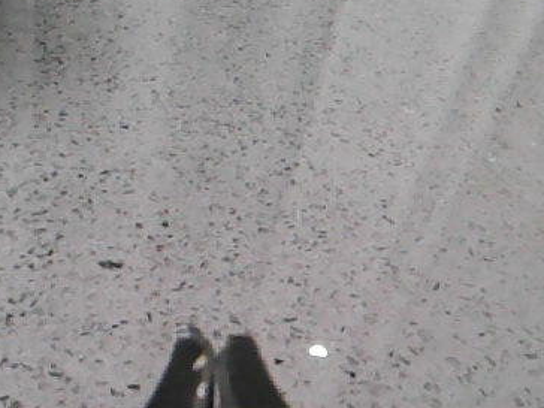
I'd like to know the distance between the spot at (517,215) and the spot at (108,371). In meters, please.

About 0.146 m.

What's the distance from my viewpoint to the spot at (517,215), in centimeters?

About 24.3 cm.

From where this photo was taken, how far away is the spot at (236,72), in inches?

About 11.1 in.

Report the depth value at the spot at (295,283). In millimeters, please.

About 195 mm.

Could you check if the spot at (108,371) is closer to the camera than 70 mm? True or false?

False.

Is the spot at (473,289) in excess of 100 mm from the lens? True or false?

True.

